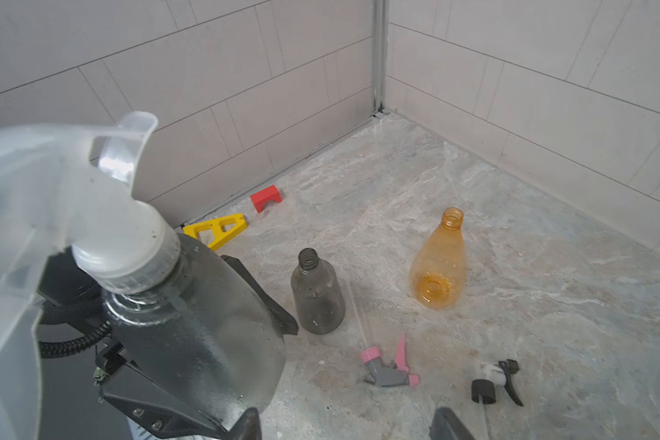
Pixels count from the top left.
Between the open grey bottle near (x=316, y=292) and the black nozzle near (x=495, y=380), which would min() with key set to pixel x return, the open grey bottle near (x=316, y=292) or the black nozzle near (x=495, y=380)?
the open grey bottle
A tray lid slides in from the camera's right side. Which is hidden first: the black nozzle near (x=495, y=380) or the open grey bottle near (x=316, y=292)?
the black nozzle
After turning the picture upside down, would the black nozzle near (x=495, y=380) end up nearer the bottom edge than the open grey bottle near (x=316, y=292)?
no
